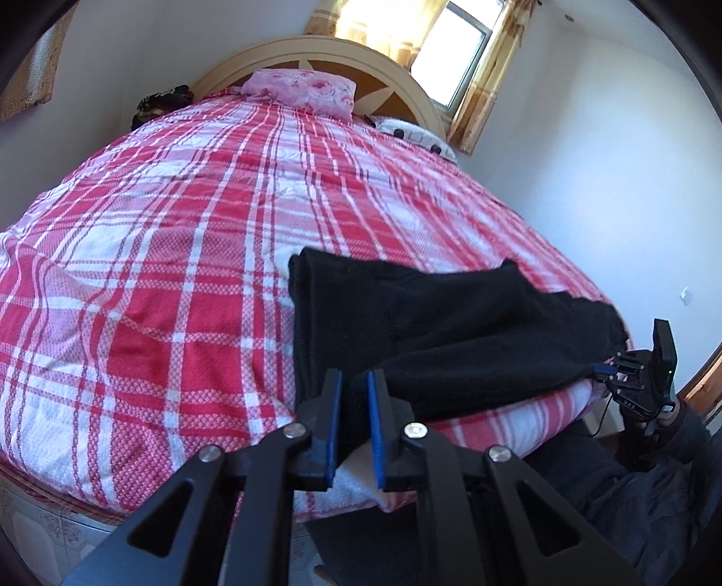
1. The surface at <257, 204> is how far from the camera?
About 24.7 centimeters
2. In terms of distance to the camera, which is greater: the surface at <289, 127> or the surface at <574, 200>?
The surface at <574, 200>
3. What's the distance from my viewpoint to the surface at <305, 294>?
About 16.6 centimeters
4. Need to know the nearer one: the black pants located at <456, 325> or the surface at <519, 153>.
The black pants located at <456, 325>
